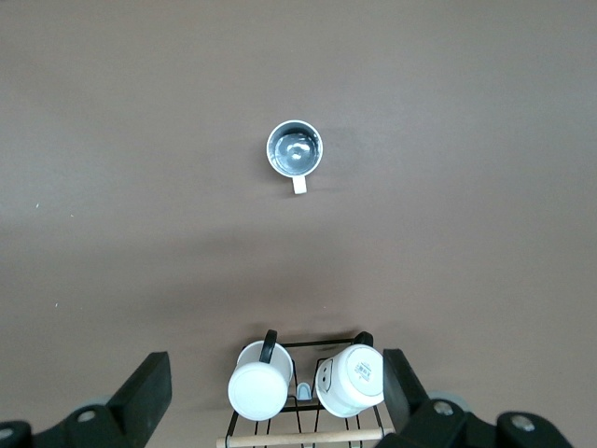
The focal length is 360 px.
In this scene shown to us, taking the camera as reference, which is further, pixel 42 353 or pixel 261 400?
pixel 42 353

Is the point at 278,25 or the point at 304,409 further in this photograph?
the point at 304,409

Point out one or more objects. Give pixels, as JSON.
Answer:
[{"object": "black wire mug rack", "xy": [297, 393]}]

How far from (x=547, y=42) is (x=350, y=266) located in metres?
0.496

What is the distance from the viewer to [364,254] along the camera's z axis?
2.117 feet

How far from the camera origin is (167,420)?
27.42 inches

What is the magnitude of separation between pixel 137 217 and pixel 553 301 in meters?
0.767

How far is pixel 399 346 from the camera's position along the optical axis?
0.667m

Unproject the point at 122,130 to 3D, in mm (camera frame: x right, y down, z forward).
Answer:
(-310, -166, 624)

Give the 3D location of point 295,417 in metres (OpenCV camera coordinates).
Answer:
(-0.011, 0.365, 0.682)

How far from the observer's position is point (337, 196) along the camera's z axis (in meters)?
0.633

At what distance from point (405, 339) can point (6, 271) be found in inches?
29.47

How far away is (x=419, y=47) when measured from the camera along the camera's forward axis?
0.597 m

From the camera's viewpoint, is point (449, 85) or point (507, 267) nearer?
point (449, 85)

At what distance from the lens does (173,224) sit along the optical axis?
64.5cm

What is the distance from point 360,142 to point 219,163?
9.71 inches

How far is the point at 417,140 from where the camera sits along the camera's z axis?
0.617 meters

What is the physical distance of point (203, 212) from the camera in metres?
0.641
